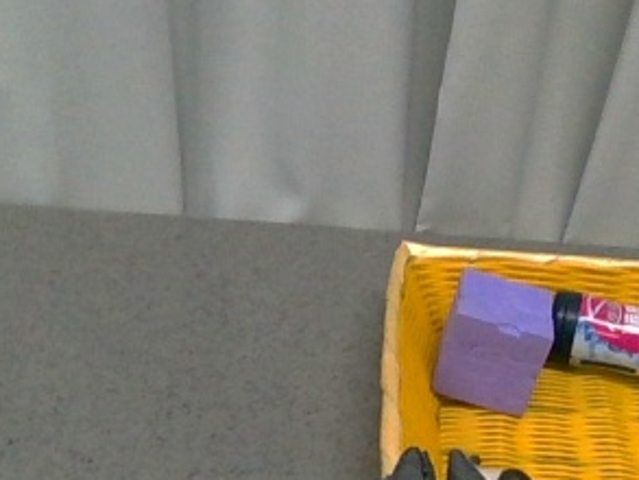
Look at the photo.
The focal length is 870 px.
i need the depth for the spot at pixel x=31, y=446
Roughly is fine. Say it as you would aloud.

twenty inches

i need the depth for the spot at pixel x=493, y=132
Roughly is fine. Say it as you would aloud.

twenty-seven inches

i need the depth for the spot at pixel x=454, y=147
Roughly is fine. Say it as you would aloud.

twenty-eight inches

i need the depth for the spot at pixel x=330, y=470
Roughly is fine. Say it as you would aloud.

nineteen inches

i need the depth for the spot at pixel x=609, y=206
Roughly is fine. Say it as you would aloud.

twenty-nine inches

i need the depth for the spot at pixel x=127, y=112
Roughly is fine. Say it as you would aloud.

twenty-eight inches

